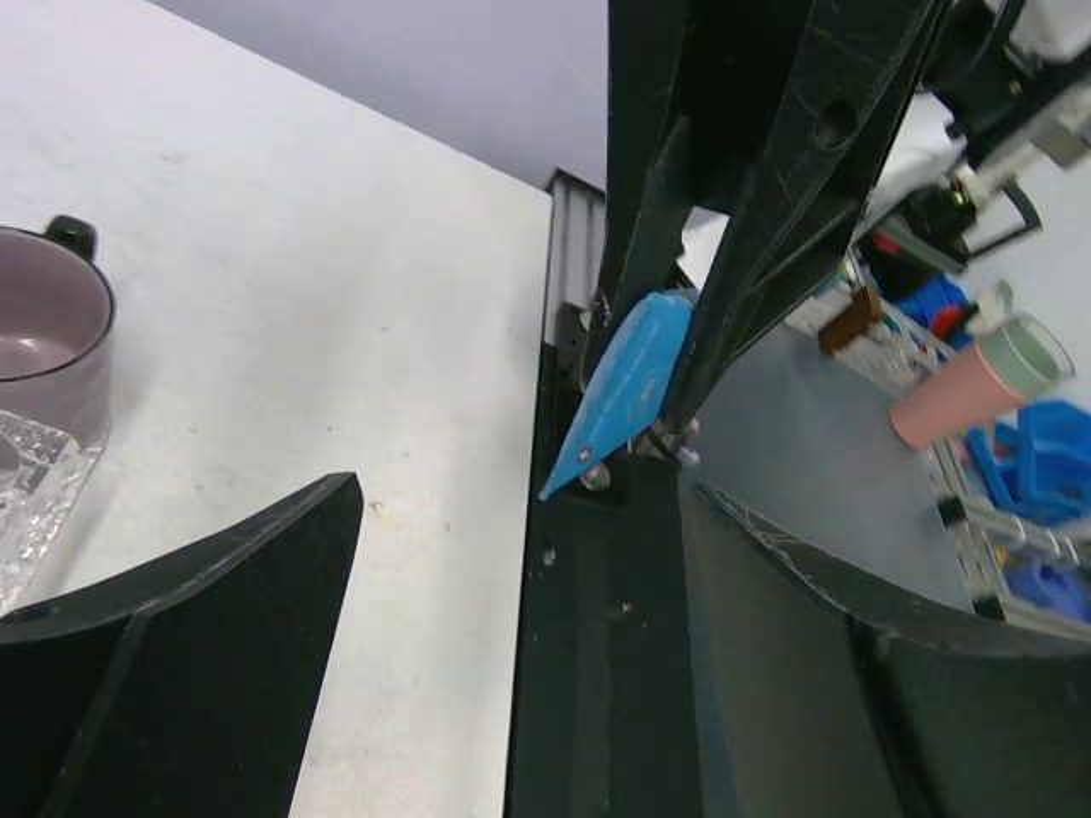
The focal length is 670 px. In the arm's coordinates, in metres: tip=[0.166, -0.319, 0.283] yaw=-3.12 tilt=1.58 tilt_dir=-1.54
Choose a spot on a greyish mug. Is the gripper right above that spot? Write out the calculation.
Greyish mug: at (58, 305)
Going straight down, the gripper lands at: (290, 753)
Gap right in the image ≈ -0.176 m
Gap up in the image ≈ 0.178 m
Image right, in the arm's axes = (cos(yaw), sin(yaw)) = (cos(-3.12), sin(-3.12)) = (-1.000, -0.022)
Image up, in the arm's axes = (-sin(yaw), cos(yaw)) = (0.022, -1.000)
Move = gap right × image right + gap up × image up = -0.176 × (-1.000, -0.022) + 0.178 × (0.022, -1.000) = (0.180, -0.174) m
Goal = tip + move = (0.166, -0.319) + (0.180, -0.174) = (0.346, -0.493) m
Distance to move = √(0.180² + (-0.174)²) = 0.250 m
Lined up (within 0.02 m)? 0.250 ≥ 0.02, so no
